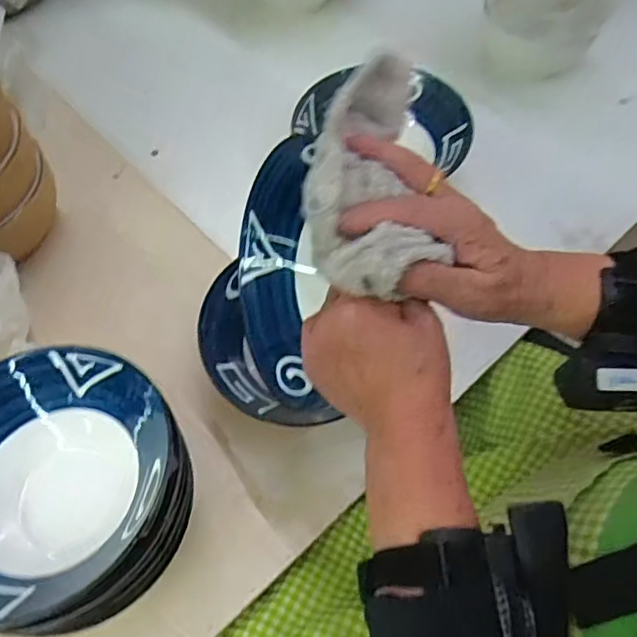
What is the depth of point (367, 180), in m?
0.301
